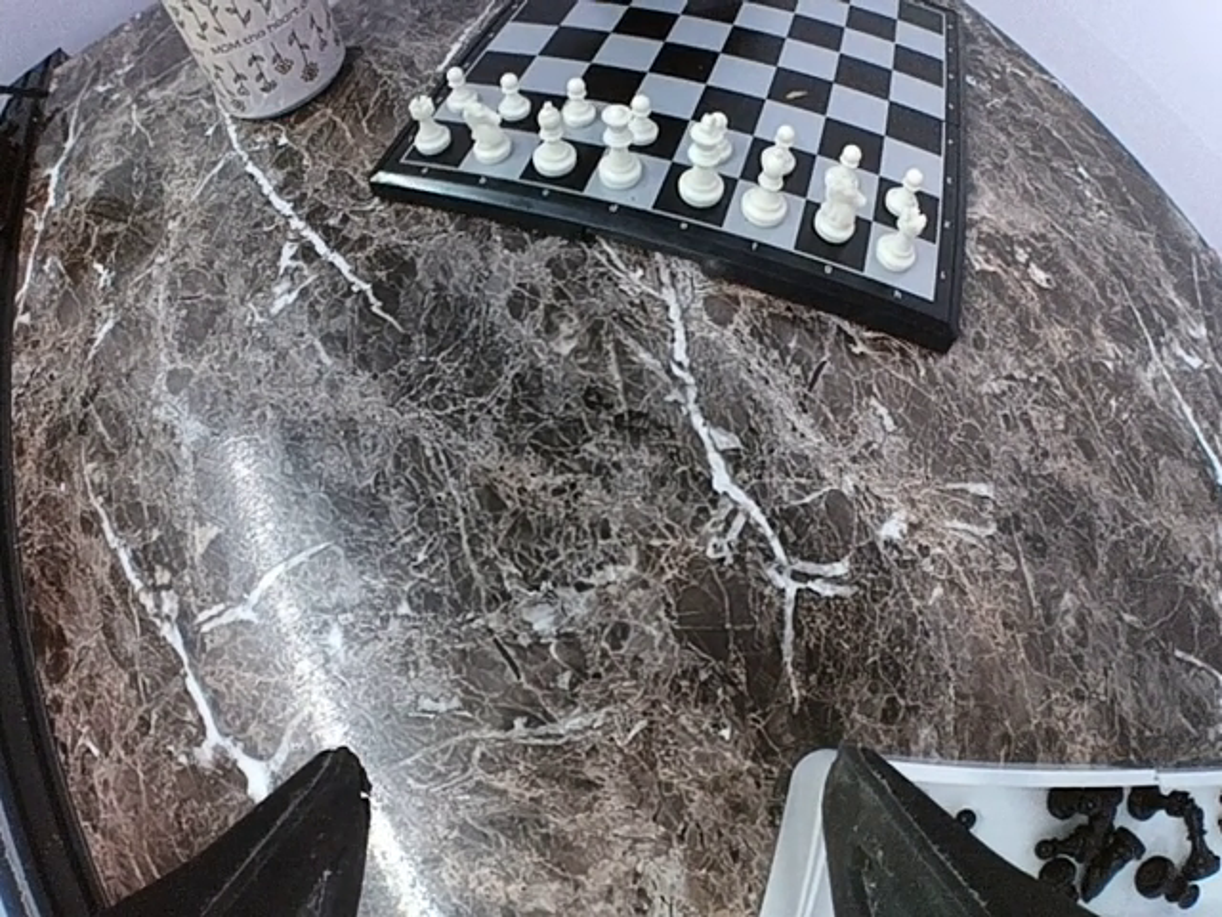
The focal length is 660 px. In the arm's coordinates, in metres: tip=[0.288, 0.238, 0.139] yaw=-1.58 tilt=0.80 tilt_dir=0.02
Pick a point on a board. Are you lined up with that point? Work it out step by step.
Board: at (846, 71)
Spot straight below the gripper: (608, 738)
Error right in the picture ≈ 0.137 m
Error up in the picture ≈ 0.320 m
Picture right, in the arm's axes = (cos(yaw), sin(yaw)) = (cos(-1.58), sin(-1.58)) = (-0.009, -1.000)
Picture up, in the arm's axes = (-sin(yaw), cos(yaw)) = (1.000, -0.009)
Move = error right × picture right + error up × picture up = 0.137 × (-0.009, -1.000) + 0.320 × (1.000, -0.009) = (0.319, -0.140) m
Goal = tip + move = (0.288, 0.238) + (0.319, -0.140) = (0.607, 0.098) m
Distance to move = √(0.319² + (-0.140)²) = 0.348 m
Lined up (within 0.02 m)? 0.348 ≥ 0.02, so no
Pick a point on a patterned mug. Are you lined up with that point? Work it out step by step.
Patterned mug: at (270, 56)
Spot straight below the gripper: (608, 738)
Error right in the picture ≈ -0.184 m
Error up in the picture ≈ 0.330 m
Picture right, in the arm's axes = (cos(yaw), sin(yaw)) = (cos(-1.58), sin(-1.58)) = (-0.009, -1.000)
Picture up, in the arm's axes = (-sin(yaw), cos(yaw)) = (1.000, -0.009)
Move = error right × picture right + error up × picture up = -0.184 × (-0.009, -1.000) + 0.330 × (1.000, -0.009) = (0.332, 0.181) m
Goal = tip + move = (0.288, 0.238) + (0.332, 0.181) = (0.620, 0.419) m
Distance to move = √(0.332² + 0.181²) = 0.378 m
Lined up (within 0.02 m)? 0.378 ≥ 0.02, so no
